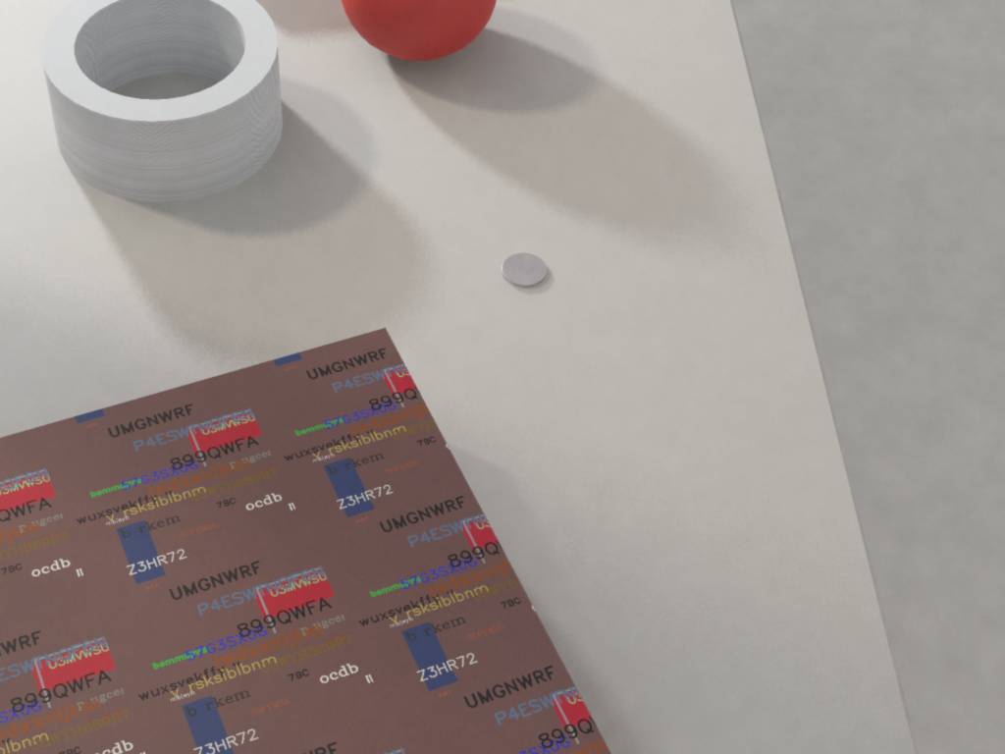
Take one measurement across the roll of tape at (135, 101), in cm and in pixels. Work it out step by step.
True size: about 10.1 cm
Endpoints: (50, 101), (280, 101)
Size in pixels = 280 - 50 = 230 px
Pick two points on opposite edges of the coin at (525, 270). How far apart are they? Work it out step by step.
True size: about 1.9 cm
Endpoints: (502, 270), (546, 270)
Size in pixels = 546 - 502 = 44 px
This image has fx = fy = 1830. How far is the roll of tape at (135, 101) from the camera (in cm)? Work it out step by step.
Distance = focal length * true size / size in pixels = 1830 * 10.1 / 230 = 80.4 cm
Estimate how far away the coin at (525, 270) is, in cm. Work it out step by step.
Distance = focal length * true size / size in pixels = 1830 * 1.9 / 44 = 79.0 cm
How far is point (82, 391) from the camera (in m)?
0.747
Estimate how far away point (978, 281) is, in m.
1.984
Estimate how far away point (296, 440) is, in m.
0.666
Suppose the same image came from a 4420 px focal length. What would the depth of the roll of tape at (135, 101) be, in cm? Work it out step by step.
Distance = focal length * true size / size in pixels = 4420 * 10.1 / 230 = 194.1 cm
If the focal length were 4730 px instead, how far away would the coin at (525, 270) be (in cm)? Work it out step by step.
Distance = focal length * true size / size in pixels = 4730 * 1.9 / 44 = 204.2 cm
